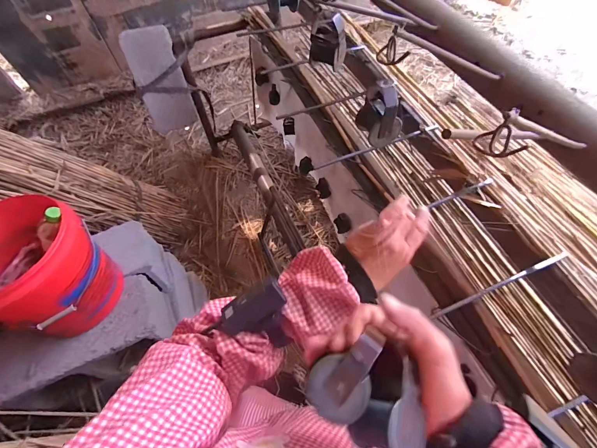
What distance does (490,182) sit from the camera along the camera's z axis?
0.590m

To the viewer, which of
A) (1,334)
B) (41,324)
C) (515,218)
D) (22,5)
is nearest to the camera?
(515,218)

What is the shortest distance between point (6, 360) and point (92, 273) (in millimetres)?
379

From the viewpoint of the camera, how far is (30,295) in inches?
24.06

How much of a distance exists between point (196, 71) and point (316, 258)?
244.2cm

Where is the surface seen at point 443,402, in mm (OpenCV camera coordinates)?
(113, 139, 236)

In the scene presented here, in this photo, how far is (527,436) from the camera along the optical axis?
0.228 m

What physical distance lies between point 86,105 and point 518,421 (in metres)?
2.821

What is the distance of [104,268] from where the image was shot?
2.500 ft

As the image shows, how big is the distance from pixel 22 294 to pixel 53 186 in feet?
1.795

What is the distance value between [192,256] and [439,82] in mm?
2243

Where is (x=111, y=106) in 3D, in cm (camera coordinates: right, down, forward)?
(-137.8, -86.5, 224.4)

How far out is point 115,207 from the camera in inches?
46.64

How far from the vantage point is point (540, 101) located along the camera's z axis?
466 mm

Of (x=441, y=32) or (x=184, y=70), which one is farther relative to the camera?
(x=184, y=70)

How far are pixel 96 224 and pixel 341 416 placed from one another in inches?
48.14

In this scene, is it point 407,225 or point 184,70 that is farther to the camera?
point 184,70

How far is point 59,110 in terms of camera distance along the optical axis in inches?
85.99

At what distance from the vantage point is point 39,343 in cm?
79.2

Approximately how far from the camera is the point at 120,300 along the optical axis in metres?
0.835

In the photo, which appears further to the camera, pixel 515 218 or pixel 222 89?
pixel 222 89

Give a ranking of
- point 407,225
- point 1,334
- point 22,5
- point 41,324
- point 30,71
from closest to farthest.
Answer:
1. point 407,225
2. point 41,324
3. point 1,334
4. point 22,5
5. point 30,71

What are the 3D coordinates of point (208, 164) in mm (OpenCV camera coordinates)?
(-532, -349, 1796)
